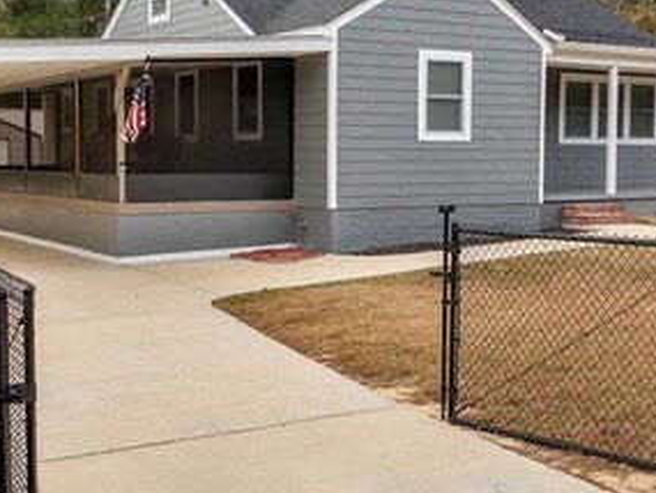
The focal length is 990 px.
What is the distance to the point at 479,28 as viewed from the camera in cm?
1358

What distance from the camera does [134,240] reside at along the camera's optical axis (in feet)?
40.2

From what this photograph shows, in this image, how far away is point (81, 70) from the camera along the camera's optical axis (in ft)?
41.5

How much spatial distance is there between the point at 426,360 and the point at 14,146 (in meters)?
11.8

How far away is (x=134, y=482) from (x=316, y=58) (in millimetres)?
8952

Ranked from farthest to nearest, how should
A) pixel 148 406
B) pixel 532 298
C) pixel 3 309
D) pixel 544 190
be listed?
pixel 544 190
pixel 532 298
pixel 148 406
pixel 3 309

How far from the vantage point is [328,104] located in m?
12.6

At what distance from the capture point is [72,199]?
13.7 metres

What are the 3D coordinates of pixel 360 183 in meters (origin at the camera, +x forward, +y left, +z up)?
(12.79, -0.41, 0.82)

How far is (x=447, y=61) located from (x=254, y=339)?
6.90m

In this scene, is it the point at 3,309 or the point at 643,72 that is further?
the point at 643,72

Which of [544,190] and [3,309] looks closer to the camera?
[3,309]

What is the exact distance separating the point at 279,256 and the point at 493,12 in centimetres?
463

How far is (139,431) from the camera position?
209 inches

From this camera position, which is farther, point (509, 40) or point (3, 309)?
point (509, 40)

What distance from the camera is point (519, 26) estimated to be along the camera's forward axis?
551 inches

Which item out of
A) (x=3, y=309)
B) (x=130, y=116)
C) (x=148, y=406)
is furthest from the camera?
(x=130, y=116)

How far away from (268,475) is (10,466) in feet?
6.09

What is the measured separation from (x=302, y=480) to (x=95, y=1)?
29.3 m

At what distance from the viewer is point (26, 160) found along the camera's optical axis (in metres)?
16.1

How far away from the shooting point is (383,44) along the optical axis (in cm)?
1280

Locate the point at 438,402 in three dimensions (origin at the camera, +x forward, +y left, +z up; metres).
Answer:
(5.85, -0.65, -0.91)

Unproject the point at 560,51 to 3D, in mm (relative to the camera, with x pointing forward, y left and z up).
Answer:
(14796, -3453, 2898)
